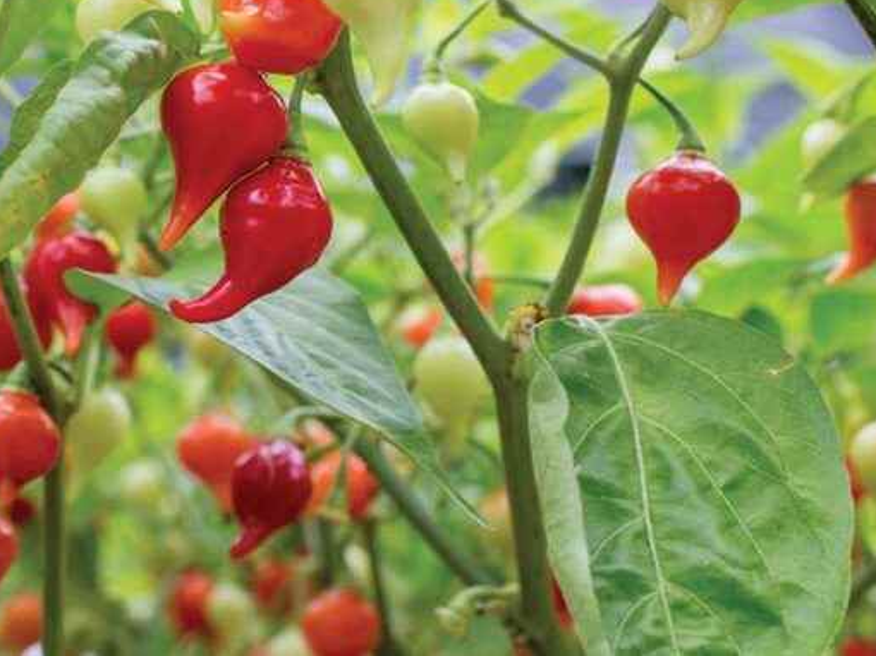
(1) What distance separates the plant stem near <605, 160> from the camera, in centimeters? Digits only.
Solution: 37.6
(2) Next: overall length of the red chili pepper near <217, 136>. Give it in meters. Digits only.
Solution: 0.025
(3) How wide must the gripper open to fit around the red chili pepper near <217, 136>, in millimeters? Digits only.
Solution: 15
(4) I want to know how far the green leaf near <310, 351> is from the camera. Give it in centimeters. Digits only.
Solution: 36.6
